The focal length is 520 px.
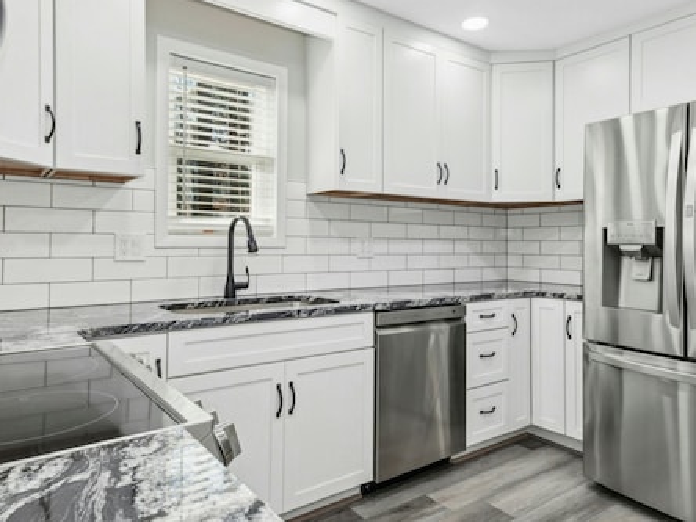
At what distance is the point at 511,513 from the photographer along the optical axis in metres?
2.24

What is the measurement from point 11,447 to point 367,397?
1785mm

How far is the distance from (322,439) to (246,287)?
0.79 meters

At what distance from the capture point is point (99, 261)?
7.29 feet

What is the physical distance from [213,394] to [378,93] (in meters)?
1.73

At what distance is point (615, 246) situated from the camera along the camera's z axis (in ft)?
7.61

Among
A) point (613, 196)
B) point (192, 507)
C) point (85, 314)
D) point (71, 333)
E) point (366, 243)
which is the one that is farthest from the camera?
point (366, 243)

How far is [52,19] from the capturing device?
1.82 m

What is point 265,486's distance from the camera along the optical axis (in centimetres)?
207

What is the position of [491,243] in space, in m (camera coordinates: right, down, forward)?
(1.02, -0.12, 3.68)

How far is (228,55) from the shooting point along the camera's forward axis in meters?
2.58

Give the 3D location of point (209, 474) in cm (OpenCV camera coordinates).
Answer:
(-15, 23, 56)

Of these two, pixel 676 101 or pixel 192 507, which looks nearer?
pixel 192 507

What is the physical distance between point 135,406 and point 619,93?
2980mm

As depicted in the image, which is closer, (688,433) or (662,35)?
(688,433)

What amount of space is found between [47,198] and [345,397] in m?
1.46

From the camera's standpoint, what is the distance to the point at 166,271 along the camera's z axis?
2392 millimetres

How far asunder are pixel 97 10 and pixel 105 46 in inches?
5.0

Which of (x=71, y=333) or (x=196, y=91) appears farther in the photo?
(x=196, y=91)

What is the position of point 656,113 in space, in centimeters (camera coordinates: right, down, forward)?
(129, -62, 214)

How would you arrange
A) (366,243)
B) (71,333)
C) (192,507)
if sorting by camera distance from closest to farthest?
(192,507) → (71,333) → (366,243)

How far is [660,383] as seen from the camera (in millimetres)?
2138

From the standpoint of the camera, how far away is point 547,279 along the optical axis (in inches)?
137
